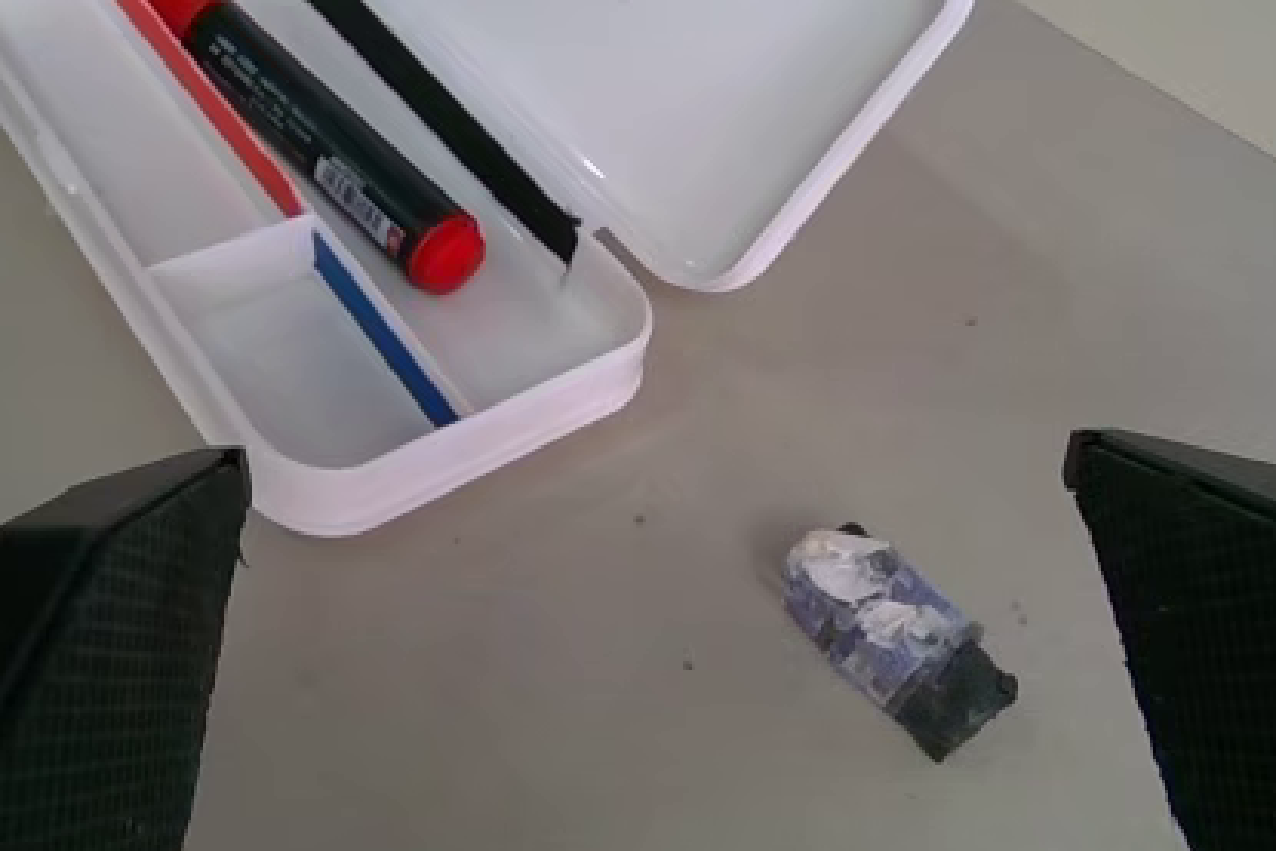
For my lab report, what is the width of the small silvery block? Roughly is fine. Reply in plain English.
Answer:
A gripper closing on the small silvery block needs an opening of about 22 mm.
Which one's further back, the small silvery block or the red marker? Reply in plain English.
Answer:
Of the small silvery block and the red marker, the more distant from the viewpoint is the red marker.
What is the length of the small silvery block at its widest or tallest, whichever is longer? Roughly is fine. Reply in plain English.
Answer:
The overall length of the small silvery block works out to 42 mm.
